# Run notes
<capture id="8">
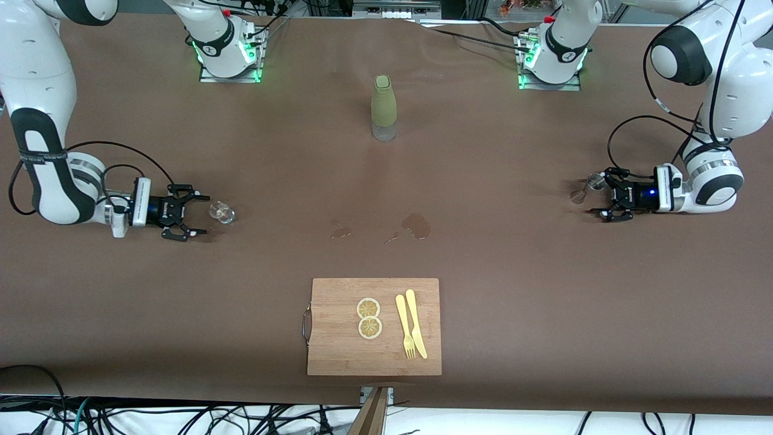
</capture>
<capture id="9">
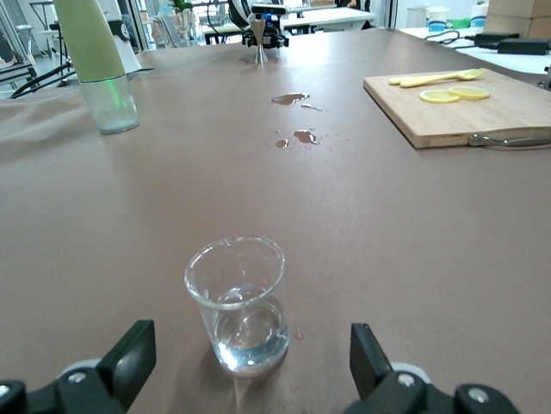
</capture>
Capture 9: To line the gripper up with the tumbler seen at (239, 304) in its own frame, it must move 0.5 centimeters up.
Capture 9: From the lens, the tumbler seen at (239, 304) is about 18.2 centimeters away.
